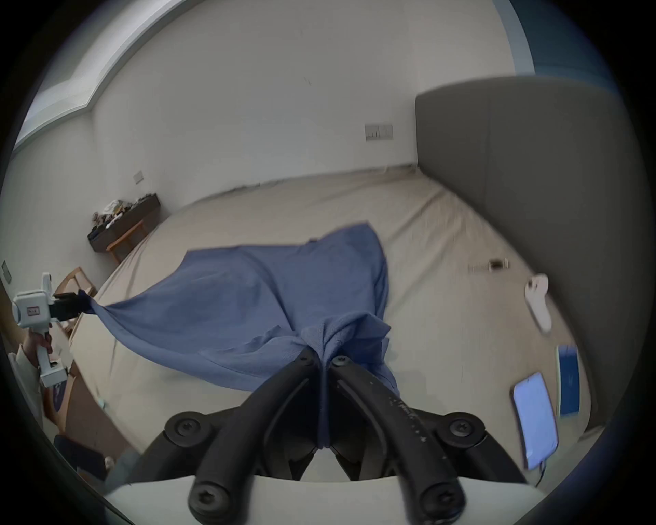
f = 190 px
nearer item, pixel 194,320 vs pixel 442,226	pixel 194,320
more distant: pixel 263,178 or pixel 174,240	pixel 263,178
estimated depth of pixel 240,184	1.29 meters
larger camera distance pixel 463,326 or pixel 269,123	pixel 269,123
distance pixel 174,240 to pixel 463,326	1.19 meters
